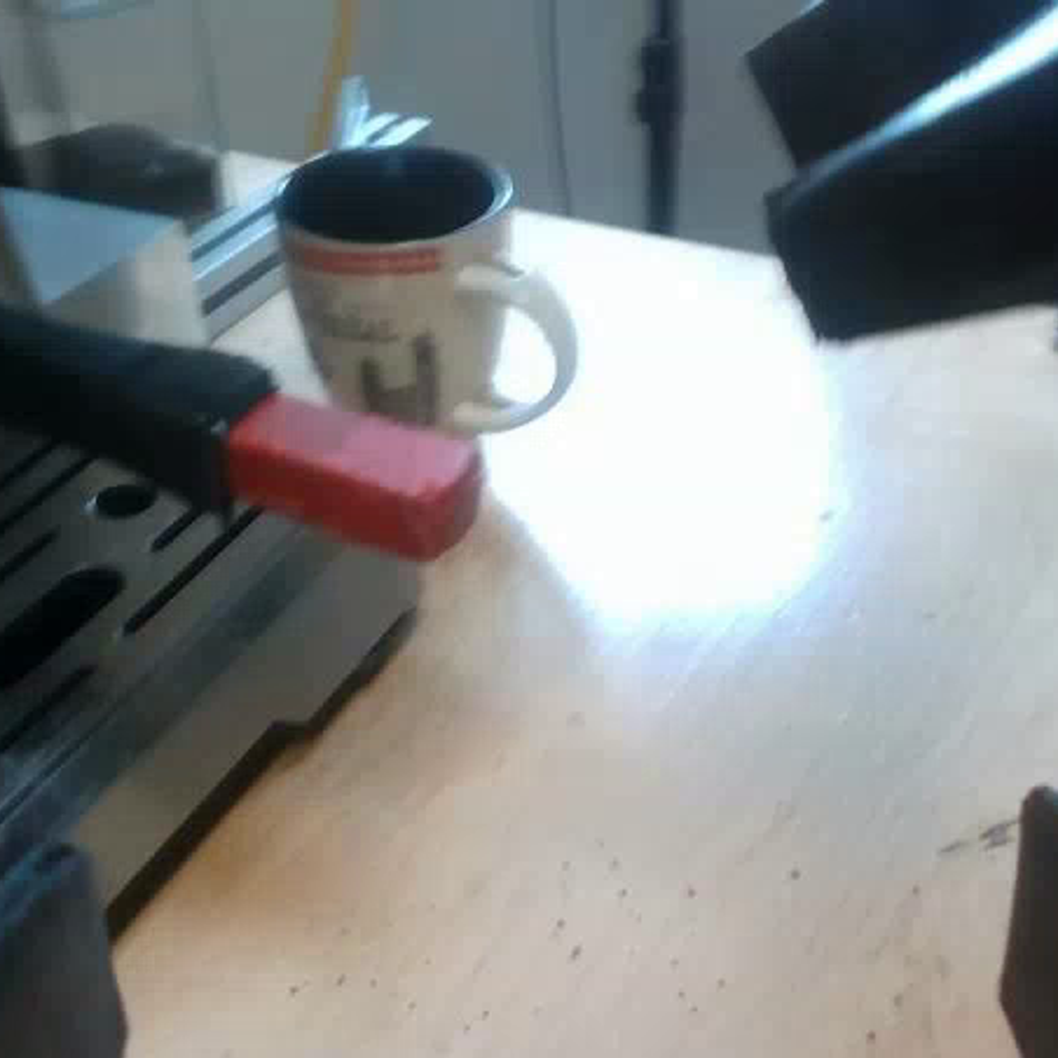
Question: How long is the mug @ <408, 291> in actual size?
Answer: About 11.2 centimetres, I think.

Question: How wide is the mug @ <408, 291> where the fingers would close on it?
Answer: 7.6 centimetres

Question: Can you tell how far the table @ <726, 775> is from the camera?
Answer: I'd say 40.3 centimetres.

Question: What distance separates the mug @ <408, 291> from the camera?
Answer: It's about 46.1 centimetres away.

